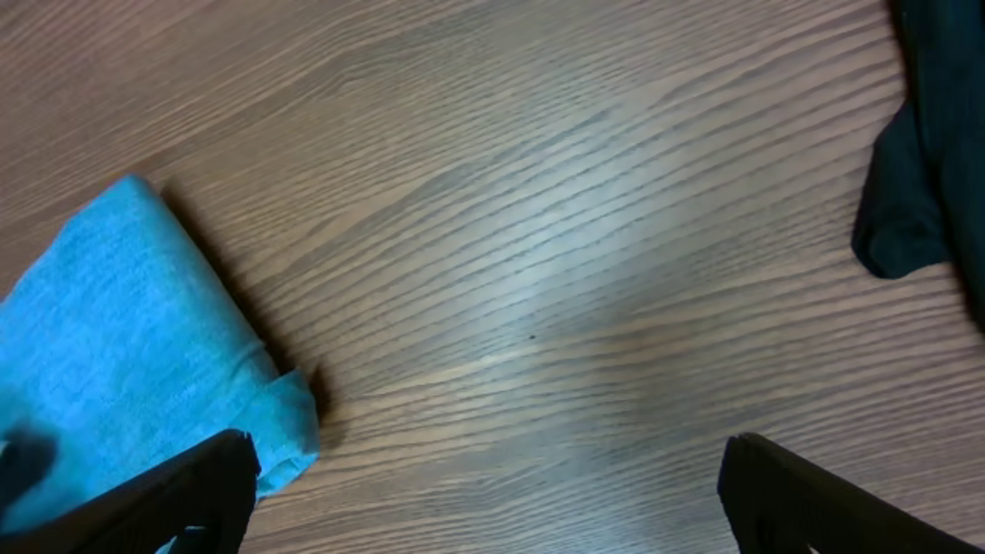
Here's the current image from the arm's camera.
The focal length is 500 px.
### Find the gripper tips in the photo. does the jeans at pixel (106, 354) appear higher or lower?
higher

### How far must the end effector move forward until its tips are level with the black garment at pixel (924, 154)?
18.5 cm

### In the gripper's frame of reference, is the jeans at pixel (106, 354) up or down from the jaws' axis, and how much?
11.2 cm down

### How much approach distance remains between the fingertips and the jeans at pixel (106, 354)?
20.1 cm

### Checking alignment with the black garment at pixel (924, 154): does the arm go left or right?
right

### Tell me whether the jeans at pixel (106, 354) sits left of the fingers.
yes

